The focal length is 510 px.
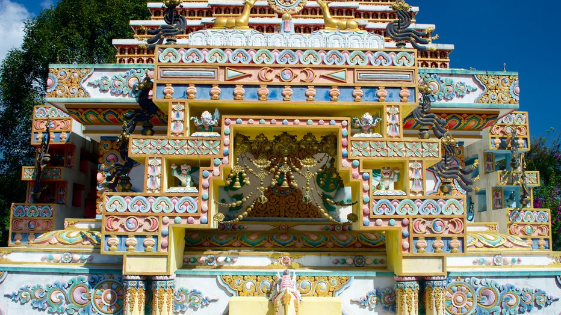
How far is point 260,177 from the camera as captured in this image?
33.4 ft

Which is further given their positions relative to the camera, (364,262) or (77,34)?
(77,34)

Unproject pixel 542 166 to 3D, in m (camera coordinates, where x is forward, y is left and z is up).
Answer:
(24.36, -12.54, -0.42)

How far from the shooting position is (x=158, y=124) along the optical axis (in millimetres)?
12335

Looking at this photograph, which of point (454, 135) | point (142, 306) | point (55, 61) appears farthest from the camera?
point (55, 61)

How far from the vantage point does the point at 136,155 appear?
31.1ft

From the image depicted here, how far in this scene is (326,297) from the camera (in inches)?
376

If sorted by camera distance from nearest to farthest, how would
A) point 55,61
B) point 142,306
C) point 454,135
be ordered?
1. point 142,306
2. point 454,135
3. point 55,61

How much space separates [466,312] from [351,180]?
336cm

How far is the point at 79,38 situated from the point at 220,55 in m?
15.7

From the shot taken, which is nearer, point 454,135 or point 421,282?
point 421,282

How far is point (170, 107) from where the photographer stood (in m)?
9.81

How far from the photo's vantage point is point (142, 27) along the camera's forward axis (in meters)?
16.6

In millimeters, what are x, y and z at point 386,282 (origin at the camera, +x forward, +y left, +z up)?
(9739, -2036, -2393)

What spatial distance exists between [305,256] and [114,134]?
5.87m

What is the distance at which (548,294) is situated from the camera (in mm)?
9925

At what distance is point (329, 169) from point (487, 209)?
5473mm

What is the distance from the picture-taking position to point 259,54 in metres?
10.0

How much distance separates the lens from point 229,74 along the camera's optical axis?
9.97 m

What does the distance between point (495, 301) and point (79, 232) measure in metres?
8.59

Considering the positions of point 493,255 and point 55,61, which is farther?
point 55,61

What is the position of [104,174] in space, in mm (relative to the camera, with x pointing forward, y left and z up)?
(12050, 4198, -394)

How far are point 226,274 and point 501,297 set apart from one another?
5307 millimetres
